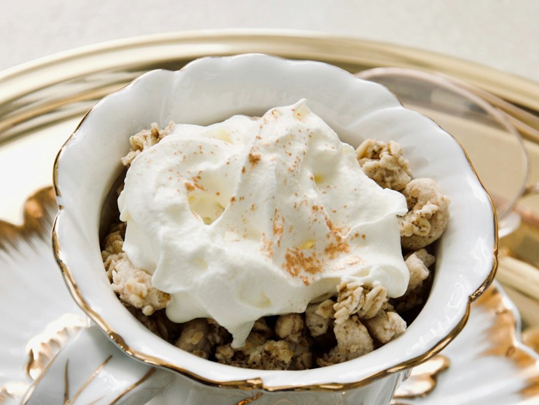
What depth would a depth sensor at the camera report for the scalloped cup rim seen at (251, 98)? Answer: 30.8 cm
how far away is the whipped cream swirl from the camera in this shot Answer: 27.3 cm
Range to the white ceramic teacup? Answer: 26.1 cm
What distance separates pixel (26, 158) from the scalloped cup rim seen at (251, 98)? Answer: 10.8 cm
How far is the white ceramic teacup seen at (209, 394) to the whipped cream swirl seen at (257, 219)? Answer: 4.0 cm
